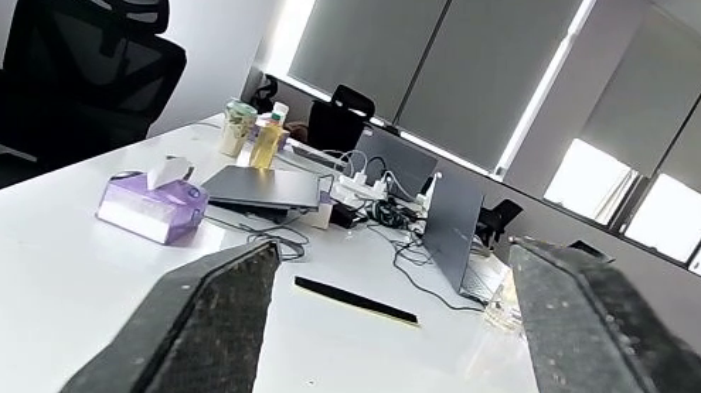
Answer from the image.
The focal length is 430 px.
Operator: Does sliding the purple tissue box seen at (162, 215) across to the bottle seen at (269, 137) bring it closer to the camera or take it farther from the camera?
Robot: farther
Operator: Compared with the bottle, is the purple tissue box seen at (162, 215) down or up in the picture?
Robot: down
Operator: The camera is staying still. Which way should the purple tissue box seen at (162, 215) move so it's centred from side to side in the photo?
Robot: right
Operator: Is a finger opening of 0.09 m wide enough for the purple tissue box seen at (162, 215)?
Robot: yes
